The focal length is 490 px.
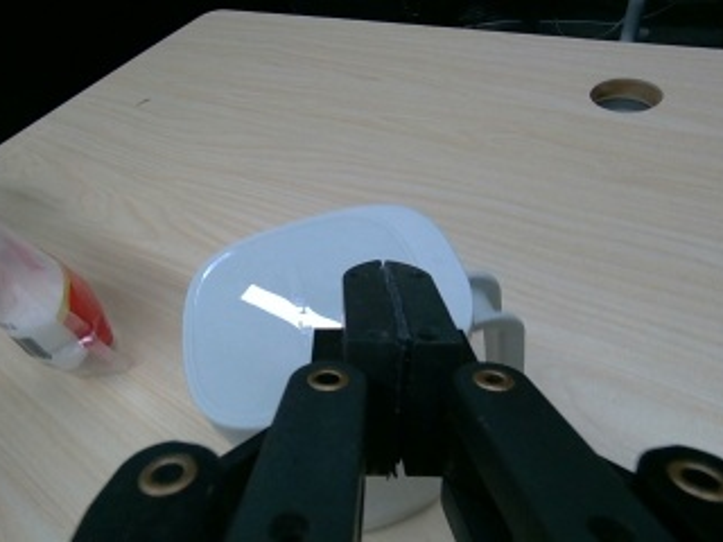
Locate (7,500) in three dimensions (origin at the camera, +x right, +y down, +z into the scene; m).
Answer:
(-0.182, 0.118, 0.243)

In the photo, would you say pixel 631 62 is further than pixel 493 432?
Yes

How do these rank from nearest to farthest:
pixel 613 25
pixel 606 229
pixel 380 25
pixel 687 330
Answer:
pixel 687 330 → pixel 606 229 → pixel 380 25 → pixel 613 25

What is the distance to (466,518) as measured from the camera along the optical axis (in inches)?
2.79

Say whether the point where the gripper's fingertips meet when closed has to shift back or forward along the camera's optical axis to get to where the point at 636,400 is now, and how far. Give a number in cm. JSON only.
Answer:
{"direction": "forward", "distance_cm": 11.8}

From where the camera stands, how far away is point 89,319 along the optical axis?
0.25 metres

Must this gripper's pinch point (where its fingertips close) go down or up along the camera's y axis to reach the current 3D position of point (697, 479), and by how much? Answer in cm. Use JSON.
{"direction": "down", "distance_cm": 1.7}

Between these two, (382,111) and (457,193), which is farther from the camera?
(382,111)

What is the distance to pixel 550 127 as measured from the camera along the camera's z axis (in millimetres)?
373

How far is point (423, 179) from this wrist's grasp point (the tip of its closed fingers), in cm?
25.7

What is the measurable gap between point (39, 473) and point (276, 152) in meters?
0.28

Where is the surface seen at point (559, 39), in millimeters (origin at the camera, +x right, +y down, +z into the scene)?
(181, -213, 457)

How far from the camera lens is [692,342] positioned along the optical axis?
24.5 centimetres

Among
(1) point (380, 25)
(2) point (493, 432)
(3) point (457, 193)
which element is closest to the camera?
(2) point (493, 432)

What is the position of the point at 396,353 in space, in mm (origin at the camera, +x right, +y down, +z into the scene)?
(6, 13, 79)

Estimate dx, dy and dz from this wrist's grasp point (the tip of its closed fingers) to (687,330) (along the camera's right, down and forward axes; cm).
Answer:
(15.8, 2.3, 13.7)

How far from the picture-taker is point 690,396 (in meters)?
0.23

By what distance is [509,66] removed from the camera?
0.44 meters

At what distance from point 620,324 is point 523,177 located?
12.7cm

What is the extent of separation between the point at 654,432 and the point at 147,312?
0.29 m

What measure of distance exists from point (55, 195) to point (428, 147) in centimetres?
32.6

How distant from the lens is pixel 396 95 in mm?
437

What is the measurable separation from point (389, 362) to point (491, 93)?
0.39m

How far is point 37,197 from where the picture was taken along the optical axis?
0.42 meters

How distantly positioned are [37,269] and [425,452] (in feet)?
0.71

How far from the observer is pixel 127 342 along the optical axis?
30.0 centimetres
